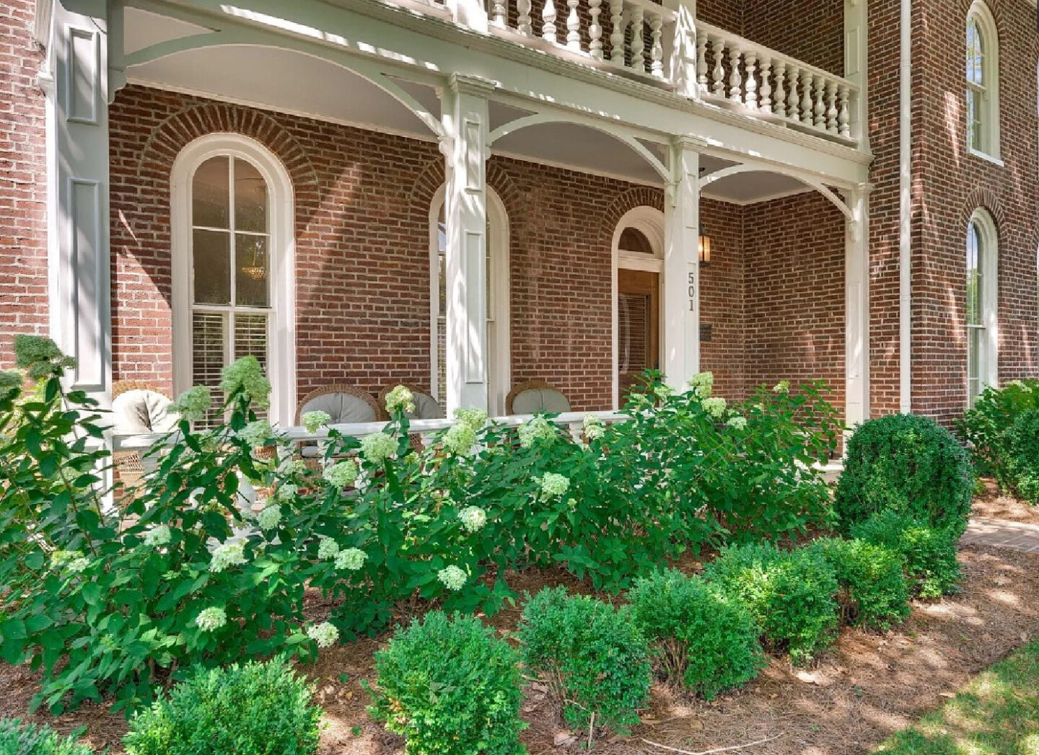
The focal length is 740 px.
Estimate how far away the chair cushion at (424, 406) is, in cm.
734.0
